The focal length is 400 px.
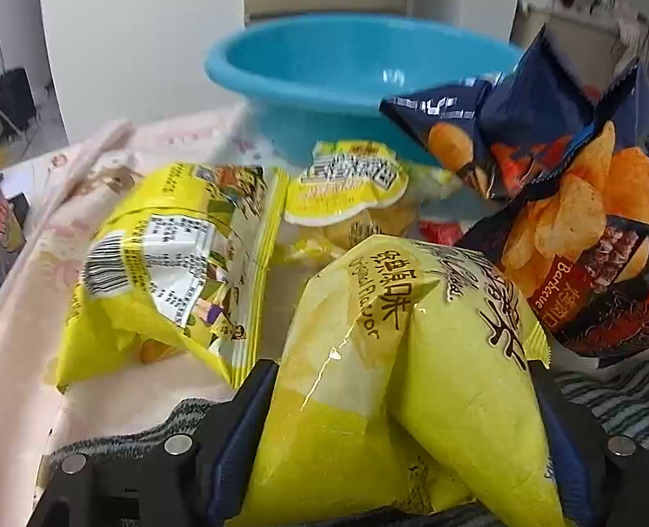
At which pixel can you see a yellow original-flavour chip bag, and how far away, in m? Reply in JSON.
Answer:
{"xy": [451, 342], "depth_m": 0.081}

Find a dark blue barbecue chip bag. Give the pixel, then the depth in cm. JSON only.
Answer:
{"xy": [593, 226], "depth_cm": 11.2}

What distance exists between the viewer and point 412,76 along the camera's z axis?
1.531 feet

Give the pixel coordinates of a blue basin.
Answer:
[336, 84]

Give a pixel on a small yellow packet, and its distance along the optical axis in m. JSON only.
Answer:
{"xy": [348, 187], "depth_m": 0.211}

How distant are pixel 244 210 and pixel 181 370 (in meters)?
0.09

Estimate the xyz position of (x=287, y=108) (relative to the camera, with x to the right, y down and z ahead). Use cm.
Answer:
(-2.9, -10.7, 26.1)

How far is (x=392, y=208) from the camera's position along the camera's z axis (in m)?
0.21

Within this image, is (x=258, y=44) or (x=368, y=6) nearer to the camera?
(x=258, y=44)

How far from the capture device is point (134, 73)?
1484 mm

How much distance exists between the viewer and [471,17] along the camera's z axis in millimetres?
1192

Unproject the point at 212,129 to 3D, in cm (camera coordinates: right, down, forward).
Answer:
(-13.0, -14.7, 41.6)

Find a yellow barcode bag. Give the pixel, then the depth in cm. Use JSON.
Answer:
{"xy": [168, 271], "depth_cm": 16.1}

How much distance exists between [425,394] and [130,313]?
0.14 meters

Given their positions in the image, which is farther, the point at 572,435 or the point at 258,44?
the point at 258,44

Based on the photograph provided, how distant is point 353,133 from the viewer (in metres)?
0.25

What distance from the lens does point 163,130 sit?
42.3 centimetres

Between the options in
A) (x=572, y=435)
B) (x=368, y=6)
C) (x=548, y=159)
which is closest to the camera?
(x=572, y=435)

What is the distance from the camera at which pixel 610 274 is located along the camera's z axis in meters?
0.11

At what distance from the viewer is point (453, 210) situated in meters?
0.26

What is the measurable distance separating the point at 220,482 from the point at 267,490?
0.01 metres
